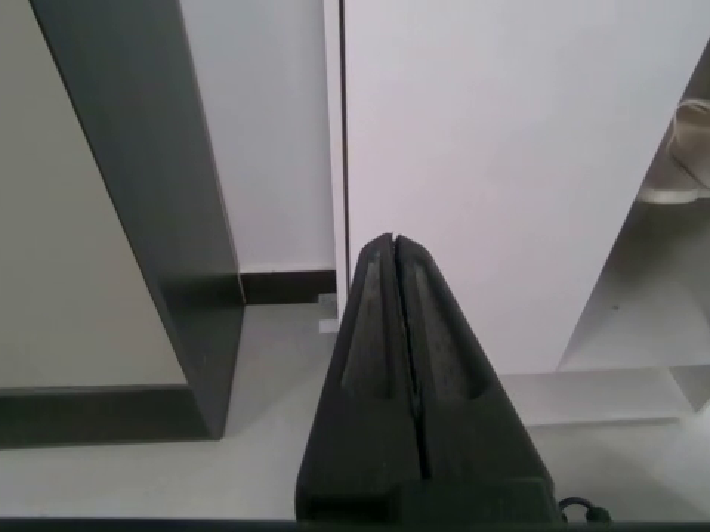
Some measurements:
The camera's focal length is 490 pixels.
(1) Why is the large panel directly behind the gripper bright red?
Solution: It is not red; it is white.
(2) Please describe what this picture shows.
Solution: A closed black gripper points toward a white panel and open shelving, with a dark grey-sided piece of furniture standing to the left on a pale floor.
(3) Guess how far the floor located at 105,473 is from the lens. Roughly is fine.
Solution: Approx. 25 inches.
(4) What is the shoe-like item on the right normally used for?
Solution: Wearing on the foot.
